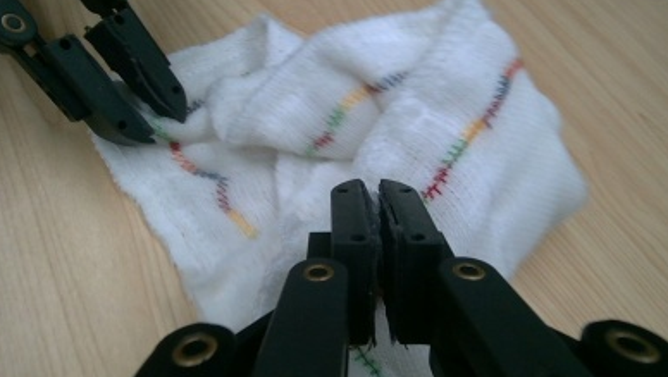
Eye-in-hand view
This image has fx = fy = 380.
What margin of depth does the spot at <560, 309> have over the spot at <484, 147>? Tell me briefly.
Answer: The spot at <560, 309> is farther by 42 millimetres.
What margin of depth does the spot at <259, 148> have over the spot at <69, 83>? Tell me briefly.
Answer: The spot at <259, 148> is farther by 29 millimetres.
What distance separates the spot at <259, 288> from the camera? Tell me briefly.
Answer: The depth is 116 millimetres.
What depth would a depth sensor at the camera report for the spot at <6, 226>? Tell me briefly.
Answer: 125 millimetres or so.
Camera-to-spot at <109, 28> range? Tell me briefly.
Answer: It's roughly 123 millimetres from the lens.
Could you tell me how far apart the spot at <259, 148> and the spot at <6, 226> really are? Tell me briefly.
Answer: I'd say 86 millimetres.
